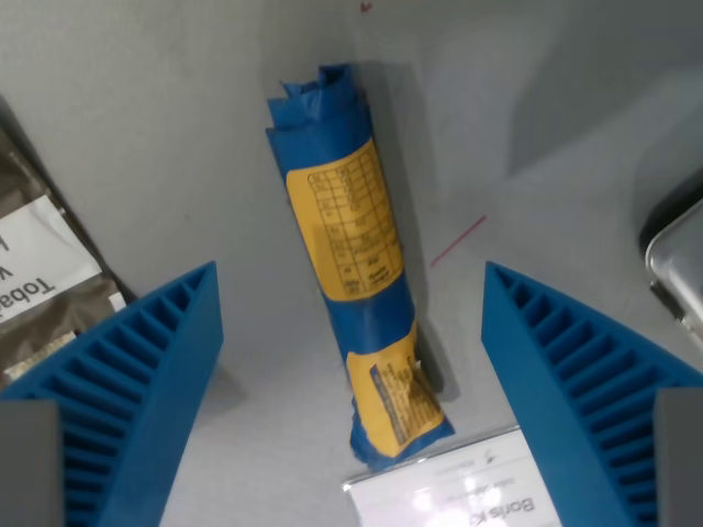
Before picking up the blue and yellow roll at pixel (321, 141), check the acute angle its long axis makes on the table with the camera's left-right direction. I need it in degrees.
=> 74
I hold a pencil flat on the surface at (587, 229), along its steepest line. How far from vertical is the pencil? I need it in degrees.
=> 90
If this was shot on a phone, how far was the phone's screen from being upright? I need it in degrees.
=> 68
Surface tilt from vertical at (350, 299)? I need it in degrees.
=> 68
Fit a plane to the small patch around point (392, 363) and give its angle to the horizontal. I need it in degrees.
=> 16
